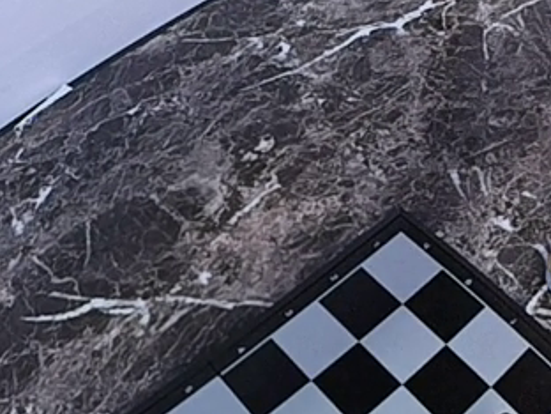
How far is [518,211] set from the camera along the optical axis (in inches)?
14.12

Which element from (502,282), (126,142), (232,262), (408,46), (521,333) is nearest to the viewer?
(521,333)

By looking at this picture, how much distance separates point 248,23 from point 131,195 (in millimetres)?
198

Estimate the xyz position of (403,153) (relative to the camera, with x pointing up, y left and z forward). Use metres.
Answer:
(0.036, -0.085, 0.396)

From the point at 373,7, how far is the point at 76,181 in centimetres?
28.8

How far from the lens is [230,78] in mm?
460

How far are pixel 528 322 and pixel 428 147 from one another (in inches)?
5.69

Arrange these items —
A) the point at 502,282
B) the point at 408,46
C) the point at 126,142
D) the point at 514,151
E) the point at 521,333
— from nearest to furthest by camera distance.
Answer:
the point at 521,333 < the point at 502,282 < the point at 514,151 < the point at 126,142 < the point at 408,46

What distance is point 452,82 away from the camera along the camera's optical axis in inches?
17.16

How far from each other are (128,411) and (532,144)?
309 mm

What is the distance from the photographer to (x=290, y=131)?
416 mm

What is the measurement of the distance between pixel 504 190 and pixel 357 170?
96mm

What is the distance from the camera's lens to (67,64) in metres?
0.497

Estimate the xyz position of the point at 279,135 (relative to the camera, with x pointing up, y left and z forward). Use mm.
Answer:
(49, -3, 416)

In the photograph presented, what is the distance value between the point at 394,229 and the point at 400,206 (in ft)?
0.107

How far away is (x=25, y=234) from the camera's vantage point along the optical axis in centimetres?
38.3

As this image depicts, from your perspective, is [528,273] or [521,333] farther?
[528,273]

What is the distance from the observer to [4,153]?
1.437 ft

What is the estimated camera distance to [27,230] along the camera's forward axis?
15.17 inches

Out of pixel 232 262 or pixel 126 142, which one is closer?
pixel 232 262

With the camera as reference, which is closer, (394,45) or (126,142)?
(126,142)

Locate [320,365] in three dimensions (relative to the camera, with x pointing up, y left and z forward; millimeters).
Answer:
(-77, -23, 291)

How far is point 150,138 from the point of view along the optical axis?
0.427 m
